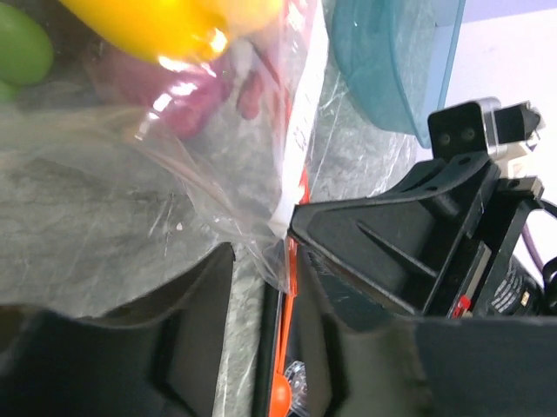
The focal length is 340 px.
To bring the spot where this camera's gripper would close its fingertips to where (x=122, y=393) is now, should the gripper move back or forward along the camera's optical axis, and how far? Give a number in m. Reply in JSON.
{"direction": "back", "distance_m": 0.096}

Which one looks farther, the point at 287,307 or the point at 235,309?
the point at 287,307

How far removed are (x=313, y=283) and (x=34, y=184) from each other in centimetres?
13.7

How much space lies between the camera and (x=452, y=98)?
705 mm

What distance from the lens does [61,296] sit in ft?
0.555

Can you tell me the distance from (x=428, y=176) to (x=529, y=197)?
0.051 m

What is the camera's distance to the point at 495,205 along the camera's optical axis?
18.6 cm

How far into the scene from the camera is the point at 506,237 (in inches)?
6.71

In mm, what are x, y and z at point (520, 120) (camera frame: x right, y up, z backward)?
(150, 56, -209)

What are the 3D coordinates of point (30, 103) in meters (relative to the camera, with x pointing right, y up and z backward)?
(-0.109, 0.047, -0.148)

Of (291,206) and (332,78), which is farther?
(332,78)

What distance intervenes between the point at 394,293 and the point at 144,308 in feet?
0.408

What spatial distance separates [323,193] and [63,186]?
0.271 metres

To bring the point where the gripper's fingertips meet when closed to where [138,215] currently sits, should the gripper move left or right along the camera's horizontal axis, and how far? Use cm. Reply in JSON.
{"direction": "left", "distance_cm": 7.5}

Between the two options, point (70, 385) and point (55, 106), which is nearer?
point (70, 385)

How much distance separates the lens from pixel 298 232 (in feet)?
0.494

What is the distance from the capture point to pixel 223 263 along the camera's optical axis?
0.398ft

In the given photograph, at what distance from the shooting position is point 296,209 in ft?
0.502

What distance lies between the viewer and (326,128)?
0.373 m

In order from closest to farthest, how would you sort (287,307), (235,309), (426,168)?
(426,168) → (235,309) → (287,307)

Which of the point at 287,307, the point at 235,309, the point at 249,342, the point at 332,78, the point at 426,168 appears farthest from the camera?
the point at 332,78

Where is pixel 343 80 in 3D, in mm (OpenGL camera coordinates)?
(75, 149, -388)

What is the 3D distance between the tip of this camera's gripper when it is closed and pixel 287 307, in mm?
206

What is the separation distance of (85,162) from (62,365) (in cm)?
15.5

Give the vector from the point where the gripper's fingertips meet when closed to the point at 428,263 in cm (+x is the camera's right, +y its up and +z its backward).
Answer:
(8.3, -0.9, -2.4)

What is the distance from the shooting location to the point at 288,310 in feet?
1.114

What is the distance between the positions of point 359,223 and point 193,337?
10.3cm
